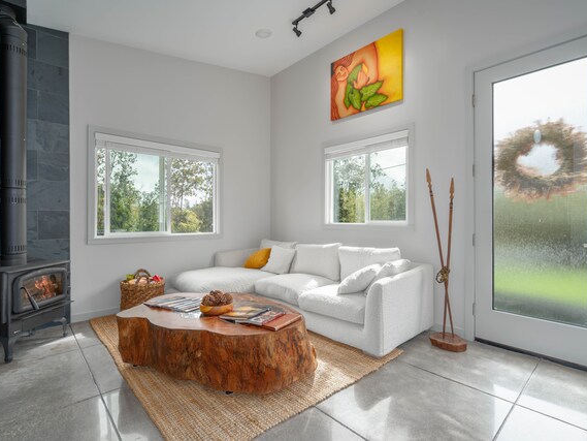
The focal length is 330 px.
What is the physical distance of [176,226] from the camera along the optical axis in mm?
4430

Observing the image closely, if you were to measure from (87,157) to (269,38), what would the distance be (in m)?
2.50

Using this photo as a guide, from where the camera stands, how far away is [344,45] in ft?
13.1

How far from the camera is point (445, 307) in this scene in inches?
114

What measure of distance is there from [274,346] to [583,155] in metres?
2.50

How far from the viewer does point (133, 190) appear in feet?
13.5

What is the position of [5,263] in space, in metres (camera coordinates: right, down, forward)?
(-2.40, 0.36, 2.83)

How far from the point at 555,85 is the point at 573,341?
1.88m

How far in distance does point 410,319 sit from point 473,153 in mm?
1536

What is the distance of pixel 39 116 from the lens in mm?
3506

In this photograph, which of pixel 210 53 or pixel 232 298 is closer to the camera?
pixel 232 298

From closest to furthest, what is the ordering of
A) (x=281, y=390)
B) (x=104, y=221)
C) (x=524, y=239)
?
1. (x=281, y=390)
2. (x=524, y=239)
3. (x=104, y=221)

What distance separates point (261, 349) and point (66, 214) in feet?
9.51

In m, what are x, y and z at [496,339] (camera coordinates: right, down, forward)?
(1.70, 0.99, 2.75)

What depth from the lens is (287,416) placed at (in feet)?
6.02

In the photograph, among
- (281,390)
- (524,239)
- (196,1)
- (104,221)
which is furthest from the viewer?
(104,221)

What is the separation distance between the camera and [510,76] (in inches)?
105

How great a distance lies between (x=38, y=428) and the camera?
1.81 m

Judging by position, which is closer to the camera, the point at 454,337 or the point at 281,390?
the point at 281,390

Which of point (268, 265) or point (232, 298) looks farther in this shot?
point (268, 265)

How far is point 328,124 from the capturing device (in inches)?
167

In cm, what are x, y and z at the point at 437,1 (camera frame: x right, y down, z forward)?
(135, -204, 309)

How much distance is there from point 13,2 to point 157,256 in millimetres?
2761
